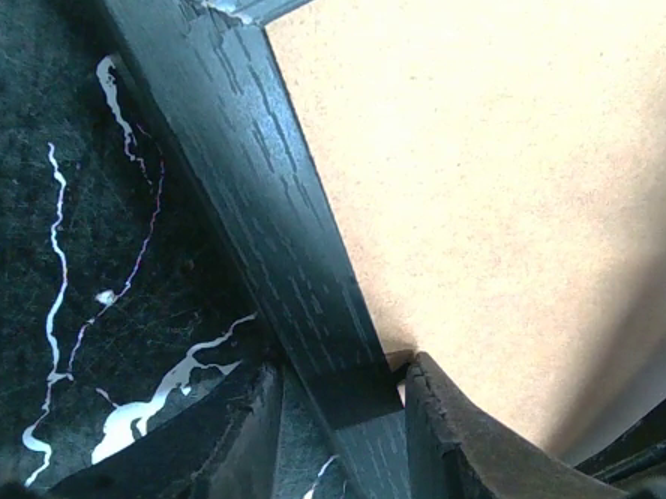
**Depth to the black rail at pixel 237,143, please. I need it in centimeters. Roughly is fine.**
About 11 centimeters.

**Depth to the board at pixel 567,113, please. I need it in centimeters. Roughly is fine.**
About 13 centimeters.

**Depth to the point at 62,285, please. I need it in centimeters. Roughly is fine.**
About 12 centimeters.

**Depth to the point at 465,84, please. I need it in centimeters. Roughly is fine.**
About 12 centimeters.

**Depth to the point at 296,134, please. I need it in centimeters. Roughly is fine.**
About 11 centimeters.

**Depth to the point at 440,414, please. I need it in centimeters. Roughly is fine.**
About 10 centimeters.

